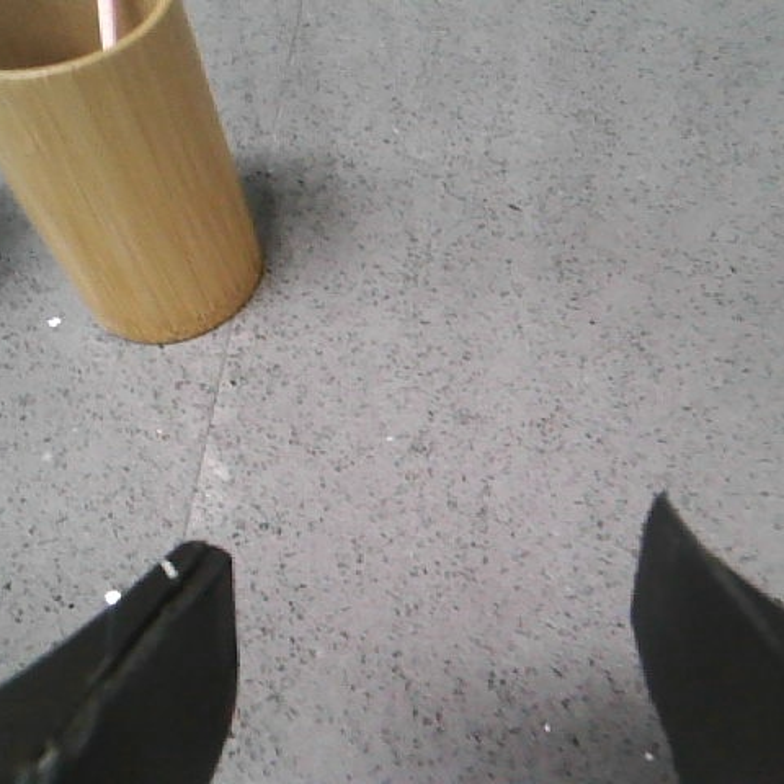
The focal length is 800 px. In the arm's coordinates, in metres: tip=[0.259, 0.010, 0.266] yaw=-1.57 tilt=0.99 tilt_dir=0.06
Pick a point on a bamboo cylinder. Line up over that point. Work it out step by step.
Bamboo cylinder: at (103, 139)
Going straight down, the gripper lands: below the image
Gap right in the image ≈ -0.105 m
Gap up in the image ≈ 0.169 m
Image right, in the arm's axes = (cos(yaw), sin(yaw)) = (cos(-1.57), sin(-1.57)) = (0.001, -1.000)
Image up, in the arm's axes = (-sin(yaw), cos(yaw)) = (1.000, 0.001)
Move = gap right * image right + gap up * image up = -0.105 * (0.001, -1.000) + 0.169 * (1.000, 0.001) = (0.169, 0.105) m
New position = tip + move = (0.259, 0.010) + (0.169, 0.105) = (0.428, 0.115) m
Length of the move = sqrt(0.169^2 + 0.105^2) = 0.199 m
Lined up already (within 0.02 m)? 0.199 >= 0.02, so no
